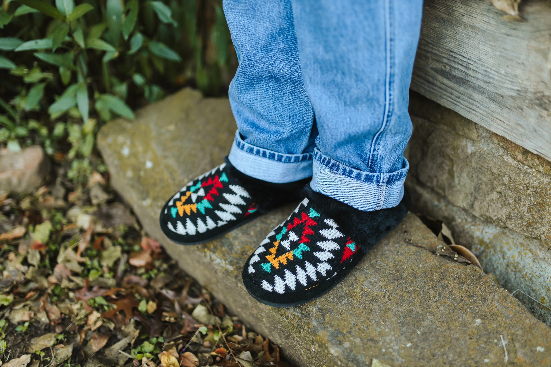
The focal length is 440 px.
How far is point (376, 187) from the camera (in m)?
0.555
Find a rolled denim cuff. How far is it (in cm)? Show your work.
Pixel: (357, 184)
Edges: (313, 174), (403, 194)
Span in the image = sqrt((403 - 313)**2 + (194 - 174)**2) = 92 px
Physical span ~ 11.9 cm
Depth = focal length * physical span / span in the image = 440 * 11.9 / 92 = 56.9 cm
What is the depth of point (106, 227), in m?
0.834
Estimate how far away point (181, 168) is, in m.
0.802
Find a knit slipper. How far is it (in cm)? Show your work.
Pixel: (315, 249)
Edges: (247, 290), (407, 192)
Span in the image = sqrt((407 - 247)**2 + (290 - 192)**2) = 188 px
Physical span ~ 25.2 cm
Depth = focal length * physical span / span in the image = 440 * 25.2 / 188 = 59.0 cm
